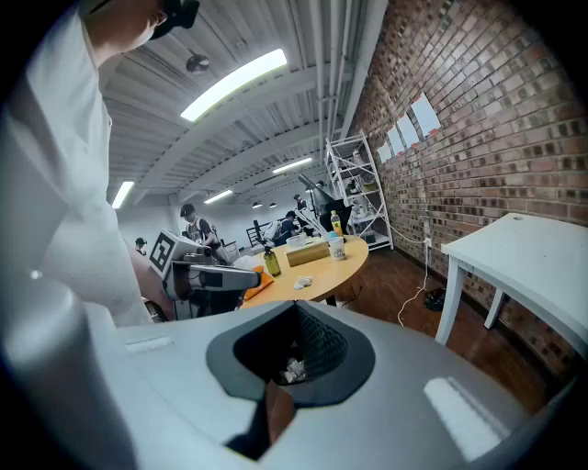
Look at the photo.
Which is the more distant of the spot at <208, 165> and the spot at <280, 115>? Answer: the spot at <208, 165>
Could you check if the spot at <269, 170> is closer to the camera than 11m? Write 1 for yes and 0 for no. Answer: 1
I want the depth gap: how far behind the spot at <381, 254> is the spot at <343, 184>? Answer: 0.40m
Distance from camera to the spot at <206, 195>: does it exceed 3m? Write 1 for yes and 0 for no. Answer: 1
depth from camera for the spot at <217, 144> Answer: 2.59m
